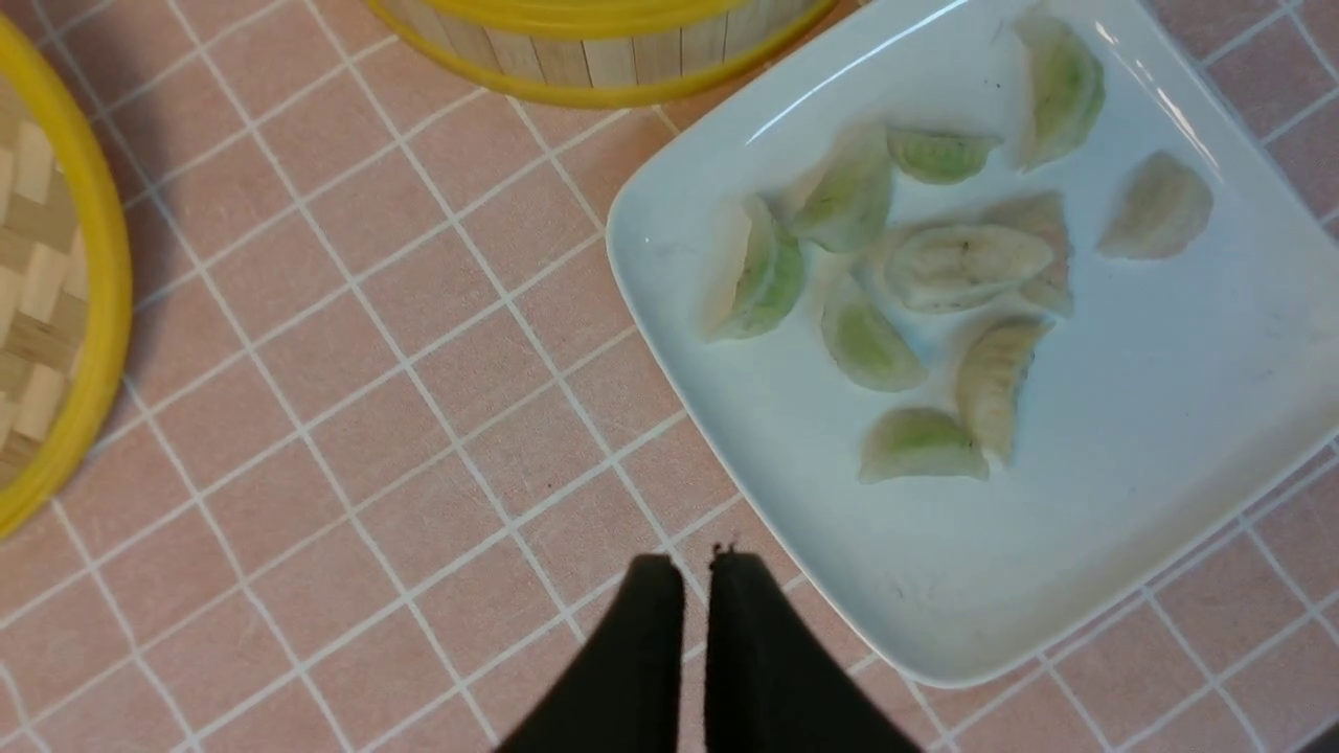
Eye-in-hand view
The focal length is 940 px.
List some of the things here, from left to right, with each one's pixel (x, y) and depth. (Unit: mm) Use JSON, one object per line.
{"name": "yellow bamboo steamer basket", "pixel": [65, 273], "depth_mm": 359}
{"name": "yellow bamboo steamer basket", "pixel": [586, 53], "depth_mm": 340}
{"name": "green dumpling", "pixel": [770, 282], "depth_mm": 355}
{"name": "green dumpling", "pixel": [848, 208], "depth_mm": 359}
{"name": "green dumpling", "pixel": [863, 344], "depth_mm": 357}
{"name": "green dumpling", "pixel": [904, 442], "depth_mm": 356}
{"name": "green dumpling", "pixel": [928, 158], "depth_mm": 372}
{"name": "green dumpling", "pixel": [1067, 81], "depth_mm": 363}
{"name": "white square plate", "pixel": [1180, 390], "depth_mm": 366}

